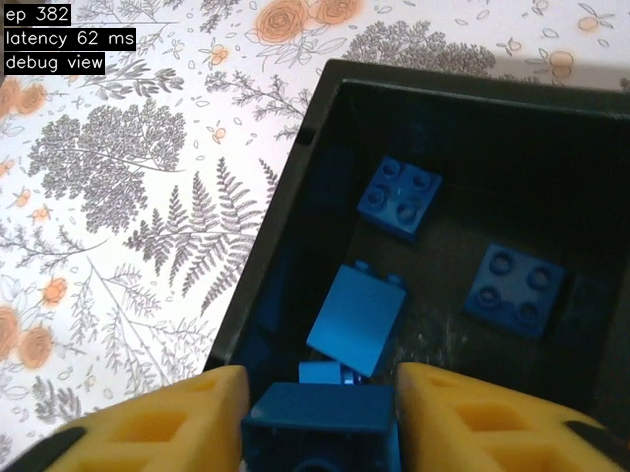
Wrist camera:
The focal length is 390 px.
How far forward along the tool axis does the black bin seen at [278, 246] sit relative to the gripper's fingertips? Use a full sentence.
The forward distance from the fingertips along the approach axis to the black bin seen at [278, 246] is 55 mm.

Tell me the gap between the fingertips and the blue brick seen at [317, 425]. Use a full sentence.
From the fingertips, the distance to the blue brick seen at [317, 425] comes to 18 mm.

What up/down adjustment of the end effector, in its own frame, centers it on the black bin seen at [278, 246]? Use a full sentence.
On the wrist cam picture, the black bin seen at [278, 246] is away from where the fingers aim, vertically, by 9 mm up.

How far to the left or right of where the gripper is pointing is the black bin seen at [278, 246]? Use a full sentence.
Centering the tool tip on the black bin seen at [278, 246] calls for a sideways translation of 15 mm left.

